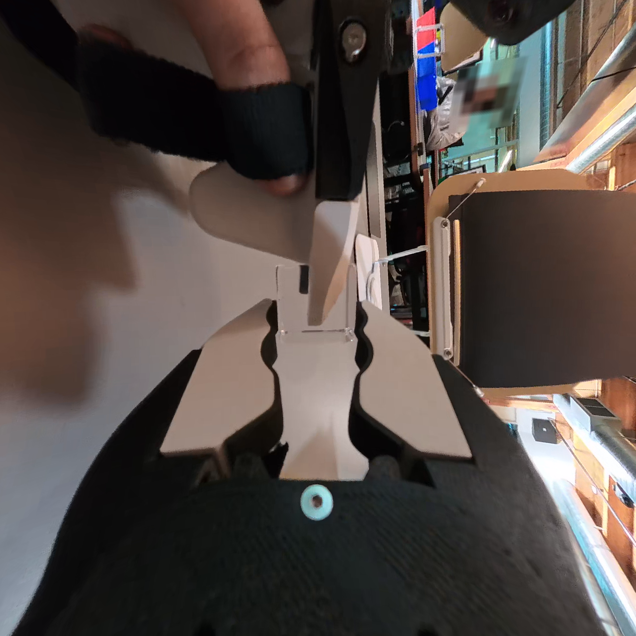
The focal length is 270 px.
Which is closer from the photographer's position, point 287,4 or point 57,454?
point 287,4

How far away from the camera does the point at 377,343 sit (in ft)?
0.325

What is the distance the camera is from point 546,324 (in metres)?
0.397

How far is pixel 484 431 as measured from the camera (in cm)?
6.9

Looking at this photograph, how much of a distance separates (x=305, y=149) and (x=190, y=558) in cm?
10.0

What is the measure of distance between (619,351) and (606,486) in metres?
6.556

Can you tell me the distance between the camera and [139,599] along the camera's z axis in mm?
39

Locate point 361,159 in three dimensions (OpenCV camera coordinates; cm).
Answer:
(1.3, -4.8, 8.1)

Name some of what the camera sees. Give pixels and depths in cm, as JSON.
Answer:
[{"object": "cube", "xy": [292, 302], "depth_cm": 12.3}]

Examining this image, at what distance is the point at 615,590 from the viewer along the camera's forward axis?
12.302 feet

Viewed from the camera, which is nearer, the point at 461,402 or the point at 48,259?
the point at 461,402

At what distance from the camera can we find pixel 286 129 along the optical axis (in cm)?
7.6

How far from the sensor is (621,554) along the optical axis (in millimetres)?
4469

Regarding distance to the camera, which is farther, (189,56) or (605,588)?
(605,588)

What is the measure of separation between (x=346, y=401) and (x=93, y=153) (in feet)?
1.248

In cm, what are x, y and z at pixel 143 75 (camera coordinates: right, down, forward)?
(-4.5, -6.2, 6.8)

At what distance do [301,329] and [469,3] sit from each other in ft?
0.509

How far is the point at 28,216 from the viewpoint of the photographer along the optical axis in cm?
10.2
